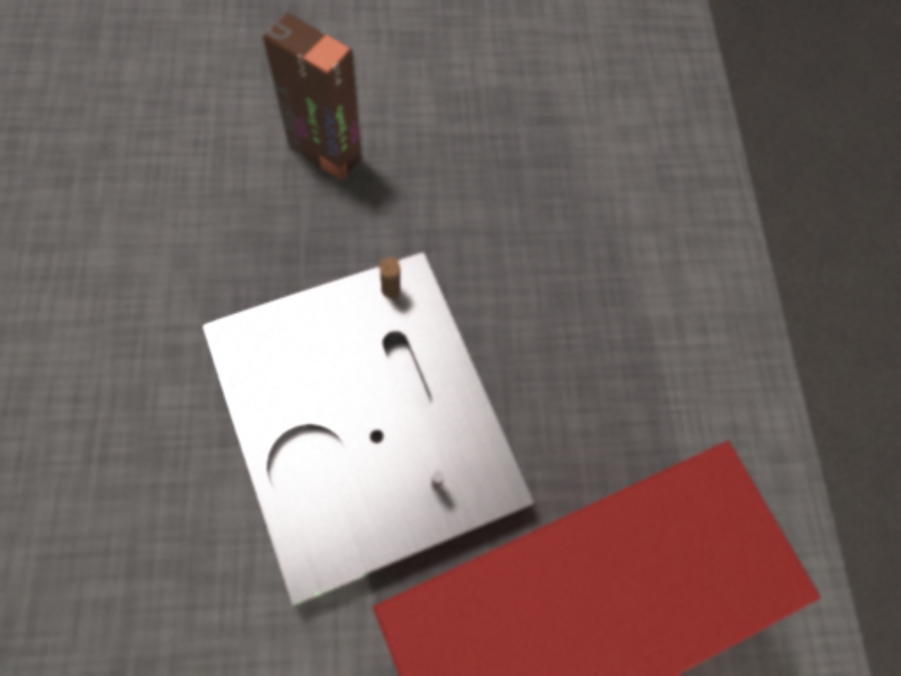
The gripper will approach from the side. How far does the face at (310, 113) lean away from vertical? 0°.
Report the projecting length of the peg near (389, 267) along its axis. 0.8 in.
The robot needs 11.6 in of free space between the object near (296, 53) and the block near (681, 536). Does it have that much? No.
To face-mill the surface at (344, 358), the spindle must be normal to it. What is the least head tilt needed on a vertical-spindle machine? 0°.
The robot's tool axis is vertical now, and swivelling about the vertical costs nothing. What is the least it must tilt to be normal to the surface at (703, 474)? 0°.
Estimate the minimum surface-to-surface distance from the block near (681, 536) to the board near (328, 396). 0.5 in.
